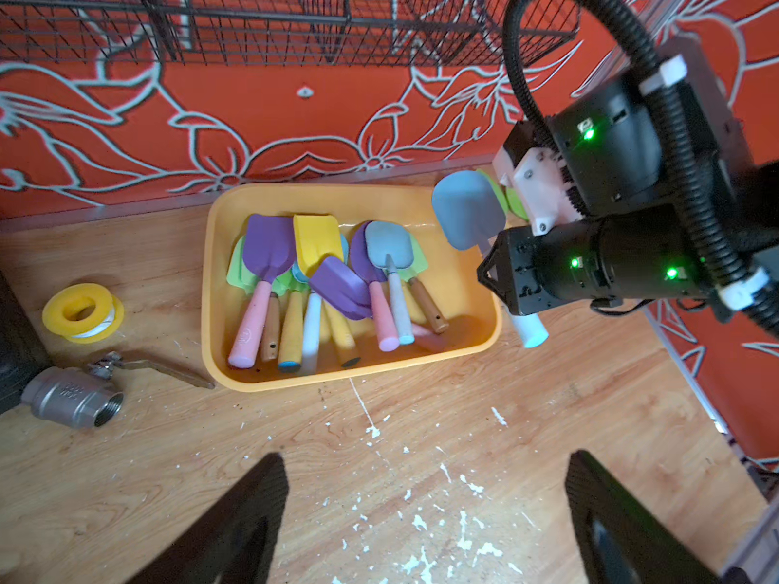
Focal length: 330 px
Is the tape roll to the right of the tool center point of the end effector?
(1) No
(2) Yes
1
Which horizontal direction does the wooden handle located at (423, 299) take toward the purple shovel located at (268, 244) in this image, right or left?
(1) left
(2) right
1
